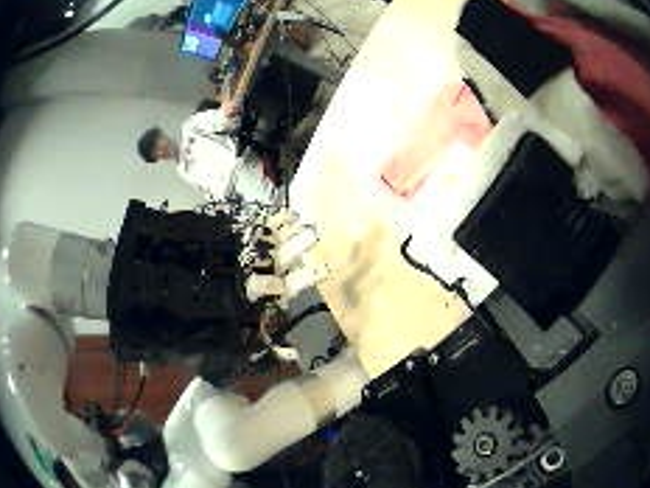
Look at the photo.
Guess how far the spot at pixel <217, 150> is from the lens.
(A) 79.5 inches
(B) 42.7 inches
B
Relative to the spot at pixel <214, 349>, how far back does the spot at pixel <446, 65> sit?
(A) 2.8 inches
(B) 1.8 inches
B
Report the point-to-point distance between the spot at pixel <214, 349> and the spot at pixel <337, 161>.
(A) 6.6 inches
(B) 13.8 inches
B
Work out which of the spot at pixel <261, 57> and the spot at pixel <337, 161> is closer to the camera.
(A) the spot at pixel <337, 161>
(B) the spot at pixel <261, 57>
A
